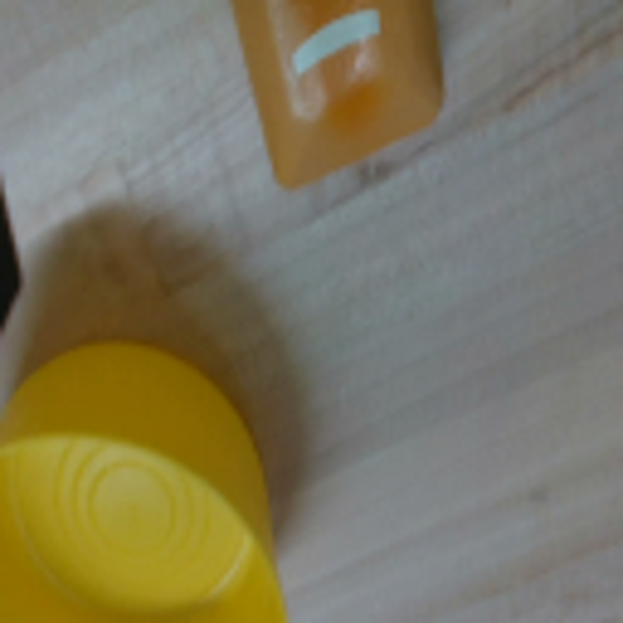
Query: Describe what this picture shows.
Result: A round yellow cup-like object at the lower left casts a shadow on a pale wood-grain surface, with part of a shiny orange object at the top.
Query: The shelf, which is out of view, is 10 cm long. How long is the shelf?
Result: The shelf is 10 cm long.
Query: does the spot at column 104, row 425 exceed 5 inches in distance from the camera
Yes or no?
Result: Yes.
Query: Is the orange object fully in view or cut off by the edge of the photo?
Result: cut off by the edge
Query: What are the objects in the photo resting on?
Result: a pale wood-grain surface
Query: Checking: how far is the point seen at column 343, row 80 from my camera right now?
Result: 5.6 inches.
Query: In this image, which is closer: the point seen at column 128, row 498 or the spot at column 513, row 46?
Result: The spot at column 513, row 46.
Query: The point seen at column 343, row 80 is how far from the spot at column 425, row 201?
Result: 1.9 inches.
